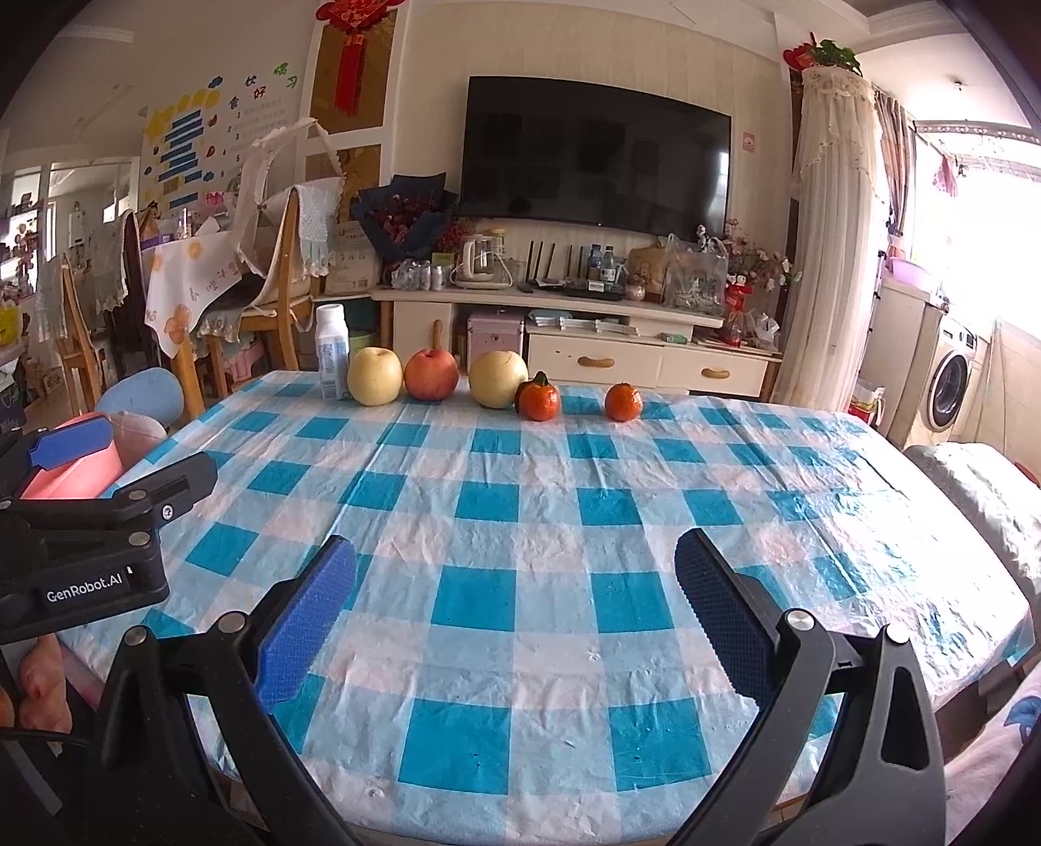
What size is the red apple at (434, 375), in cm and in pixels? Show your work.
Actual size: about 7.5 cm
Edge pixels: (404, 375), (459, 375)
Size in the image = 459 - 404 = 55 px
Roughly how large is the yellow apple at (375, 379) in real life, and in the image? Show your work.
Actual size: about 7.7 cm
Edge pixels: (375, 347), (375, 405)
Size in the image = 405 - 347 = 58 px
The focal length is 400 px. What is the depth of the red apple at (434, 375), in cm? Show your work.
Depth = focal length * actual size / size in the image = 400 * 7.5 / 55 = 54.5 cm
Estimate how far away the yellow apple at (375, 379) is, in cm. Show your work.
Depth = focal length * actual size / size in the image = 400 * 7.7 / 58 = 53.1 cm
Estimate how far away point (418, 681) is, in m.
0.19
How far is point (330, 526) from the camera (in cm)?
30.5
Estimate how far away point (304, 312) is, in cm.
149.6
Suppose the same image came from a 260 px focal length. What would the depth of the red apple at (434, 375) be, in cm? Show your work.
Depth = focal length * actual size / size in the image = 260 * 7.5 / 55 = 35.5 cm
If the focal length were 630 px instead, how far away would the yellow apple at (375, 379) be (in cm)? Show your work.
Depth = focal length * actual size / size in the image = 630 * 7.7 / 58 = 83.6 cm
